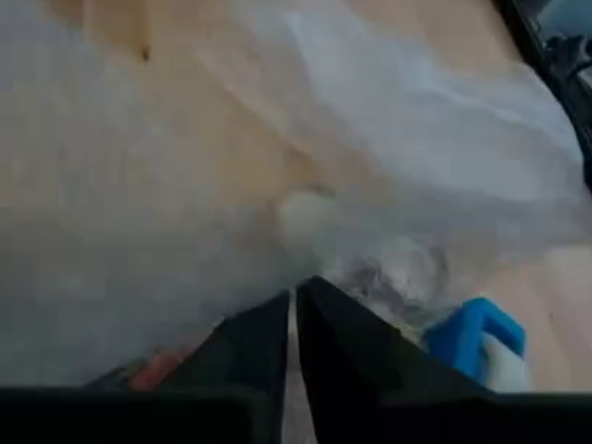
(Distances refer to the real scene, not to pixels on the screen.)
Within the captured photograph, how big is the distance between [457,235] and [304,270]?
0.529 ft

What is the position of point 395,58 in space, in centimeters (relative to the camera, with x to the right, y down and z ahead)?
(8.4, -14.1, 41.1)

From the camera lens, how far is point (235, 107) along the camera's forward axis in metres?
0.325

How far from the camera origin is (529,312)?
15.42 inches

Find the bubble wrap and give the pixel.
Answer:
[265,277]

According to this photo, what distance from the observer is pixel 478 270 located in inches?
15.08

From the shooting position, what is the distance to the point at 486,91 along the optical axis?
0.362 m

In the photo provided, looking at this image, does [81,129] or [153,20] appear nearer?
[81,129]

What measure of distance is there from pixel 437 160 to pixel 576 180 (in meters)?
0.126

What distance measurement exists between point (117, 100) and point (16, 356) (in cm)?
15.9

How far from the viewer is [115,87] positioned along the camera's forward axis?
280 mm

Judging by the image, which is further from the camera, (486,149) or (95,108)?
(486,149)

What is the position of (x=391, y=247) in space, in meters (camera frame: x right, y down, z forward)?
(0.058, 0.015, 0.297)

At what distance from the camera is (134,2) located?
320 mm

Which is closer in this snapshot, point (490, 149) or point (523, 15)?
point (490, 149)

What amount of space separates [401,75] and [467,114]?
0.220 ft

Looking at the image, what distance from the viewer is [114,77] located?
0.283 meters

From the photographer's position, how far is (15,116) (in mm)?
237
